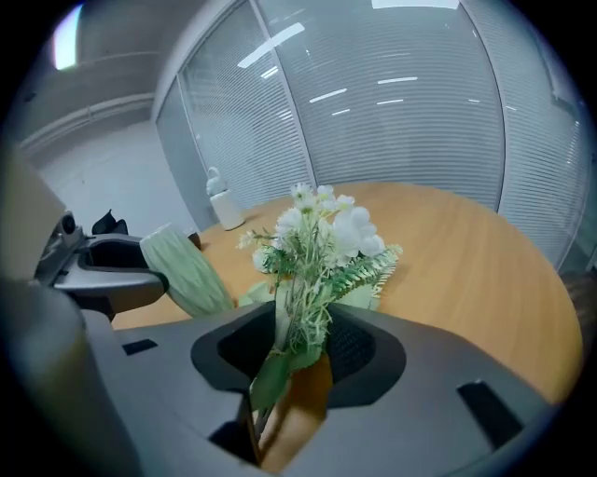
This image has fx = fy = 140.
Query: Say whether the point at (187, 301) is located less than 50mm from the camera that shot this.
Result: no
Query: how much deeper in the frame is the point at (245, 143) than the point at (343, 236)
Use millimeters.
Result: 744mm
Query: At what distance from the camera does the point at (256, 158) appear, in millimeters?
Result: 905mm
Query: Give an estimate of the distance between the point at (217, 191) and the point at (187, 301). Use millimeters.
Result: 404mm
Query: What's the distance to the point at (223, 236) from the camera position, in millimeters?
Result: 437mm
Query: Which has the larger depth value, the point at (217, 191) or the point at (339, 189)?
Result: the point at (339, 189)
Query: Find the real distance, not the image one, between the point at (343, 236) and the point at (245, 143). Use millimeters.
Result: 1074mm
